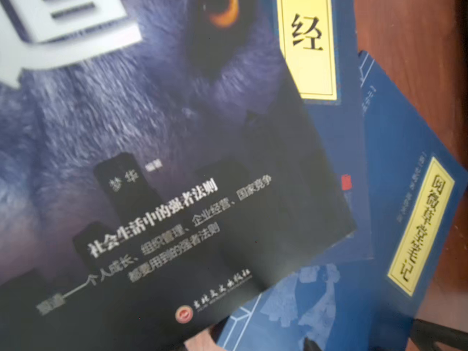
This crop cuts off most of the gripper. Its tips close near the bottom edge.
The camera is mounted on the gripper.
Q1. How much space is there between your fingertips and the book at (x=123, y=189)? (Unit: centimeters)
A1. 7.6cm

